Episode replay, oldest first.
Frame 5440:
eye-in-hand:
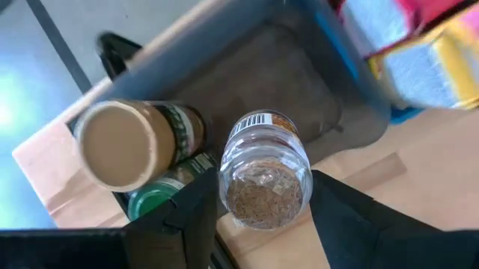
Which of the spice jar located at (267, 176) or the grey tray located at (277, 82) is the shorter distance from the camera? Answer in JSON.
{"answer": "spice jar"}

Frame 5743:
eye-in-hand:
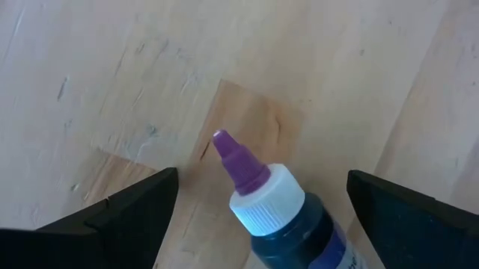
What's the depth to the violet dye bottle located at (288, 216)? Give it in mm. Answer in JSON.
{"answer_mm": 84}

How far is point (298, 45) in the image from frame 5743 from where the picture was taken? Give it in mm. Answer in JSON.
{"answer_mm": 104}

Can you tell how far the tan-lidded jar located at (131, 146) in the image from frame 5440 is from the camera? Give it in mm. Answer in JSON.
{"answer_mm": 155}

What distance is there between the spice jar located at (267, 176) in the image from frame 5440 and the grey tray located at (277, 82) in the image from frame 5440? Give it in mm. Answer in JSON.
{"answer_mm": 168}

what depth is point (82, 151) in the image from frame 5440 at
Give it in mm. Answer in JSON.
{"answer_mm": 162}

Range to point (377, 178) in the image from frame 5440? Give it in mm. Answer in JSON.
{"answer_mm": 235}

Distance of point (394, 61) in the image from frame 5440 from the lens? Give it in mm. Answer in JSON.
{"answer_mm": 143}

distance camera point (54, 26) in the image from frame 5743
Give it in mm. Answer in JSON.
{"answer_mm": 93}

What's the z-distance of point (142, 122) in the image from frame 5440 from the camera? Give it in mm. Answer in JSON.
{"answer_mm": 153}

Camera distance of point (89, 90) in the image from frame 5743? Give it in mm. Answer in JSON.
{"answer_mm": 97}

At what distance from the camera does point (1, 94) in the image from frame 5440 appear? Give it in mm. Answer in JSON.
{"answer_mm": 311}

